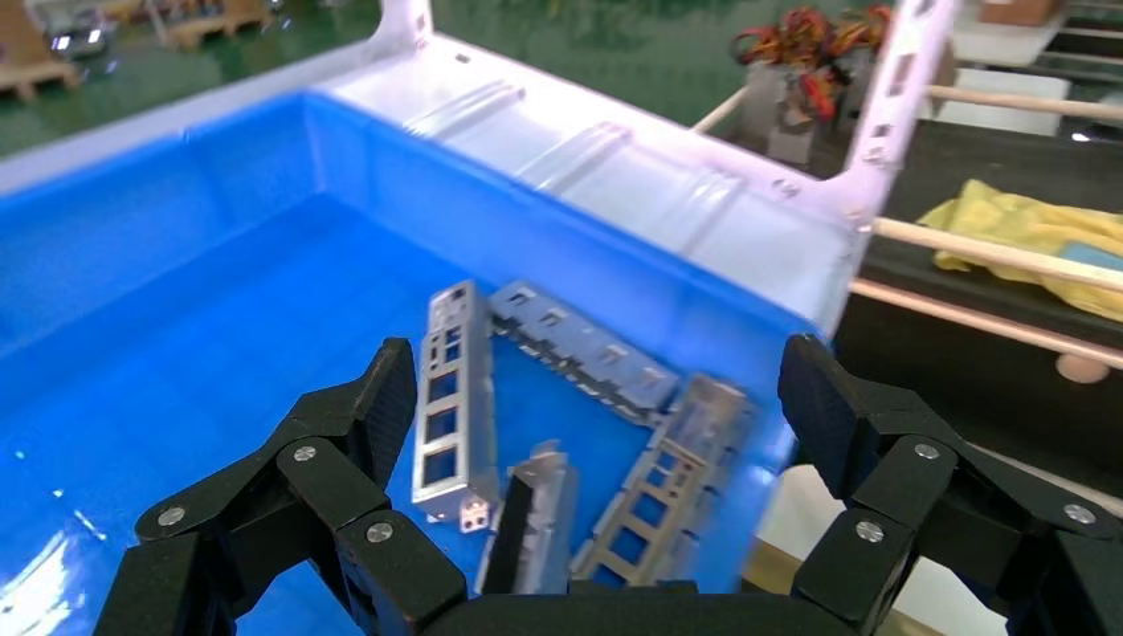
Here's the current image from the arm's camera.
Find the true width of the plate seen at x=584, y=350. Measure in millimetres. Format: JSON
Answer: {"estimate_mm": 35}
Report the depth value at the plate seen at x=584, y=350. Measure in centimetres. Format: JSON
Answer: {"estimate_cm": 31.0}
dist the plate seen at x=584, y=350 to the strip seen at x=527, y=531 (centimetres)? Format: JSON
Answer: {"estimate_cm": 10.9}
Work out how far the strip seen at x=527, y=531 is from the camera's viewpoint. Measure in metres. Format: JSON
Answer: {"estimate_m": 0.229}
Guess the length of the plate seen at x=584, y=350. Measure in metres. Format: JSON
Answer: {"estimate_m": 0.116}
